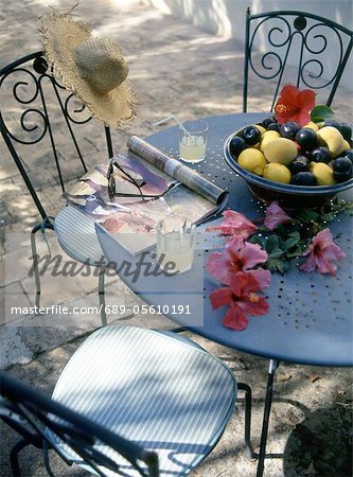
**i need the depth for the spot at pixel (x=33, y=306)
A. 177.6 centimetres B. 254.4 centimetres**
B

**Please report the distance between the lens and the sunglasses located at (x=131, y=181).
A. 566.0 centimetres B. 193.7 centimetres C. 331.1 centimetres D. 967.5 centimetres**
B

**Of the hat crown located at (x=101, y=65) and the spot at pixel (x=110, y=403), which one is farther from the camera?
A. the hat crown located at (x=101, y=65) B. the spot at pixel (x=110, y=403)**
A

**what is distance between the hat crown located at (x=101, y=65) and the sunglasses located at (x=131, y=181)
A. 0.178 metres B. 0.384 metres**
B

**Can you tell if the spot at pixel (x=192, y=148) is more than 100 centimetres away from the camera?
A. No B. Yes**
B

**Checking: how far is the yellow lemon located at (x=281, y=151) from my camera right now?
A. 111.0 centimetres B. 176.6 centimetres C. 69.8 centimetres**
B

